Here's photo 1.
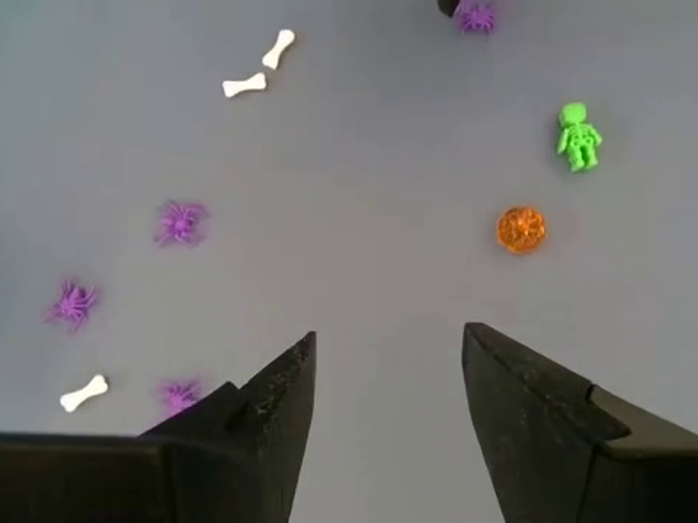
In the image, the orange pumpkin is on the right.
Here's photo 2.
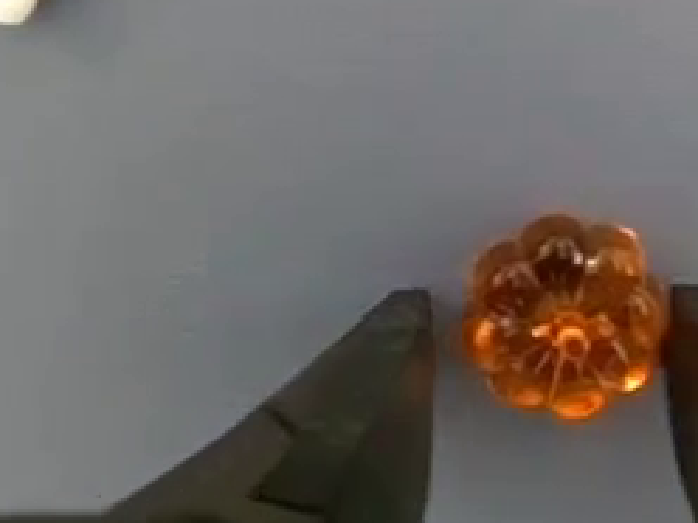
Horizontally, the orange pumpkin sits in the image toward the right.
